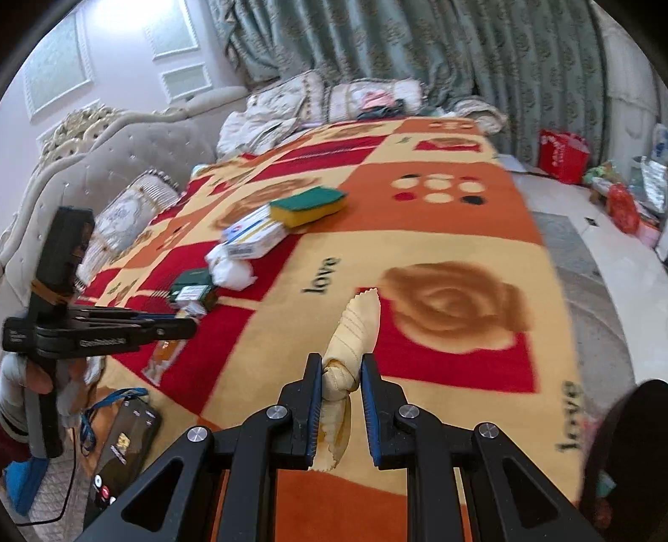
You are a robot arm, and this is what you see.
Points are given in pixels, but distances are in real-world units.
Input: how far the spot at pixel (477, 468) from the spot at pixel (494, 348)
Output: roughly 147 millimetres
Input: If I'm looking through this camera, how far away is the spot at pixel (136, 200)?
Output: roughly 867 millimetres
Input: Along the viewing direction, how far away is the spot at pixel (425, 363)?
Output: roughly 177 millimetres
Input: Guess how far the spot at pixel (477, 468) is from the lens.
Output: roughly 49 millimetres
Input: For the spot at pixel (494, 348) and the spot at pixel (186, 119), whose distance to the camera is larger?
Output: the spot at pixel (186, 119)
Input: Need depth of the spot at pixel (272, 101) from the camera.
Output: roughly 1653 millimetres
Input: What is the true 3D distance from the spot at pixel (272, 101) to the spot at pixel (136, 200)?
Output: roughly 1317 millimetres
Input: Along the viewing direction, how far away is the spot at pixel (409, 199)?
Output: roughly 358 millimetres
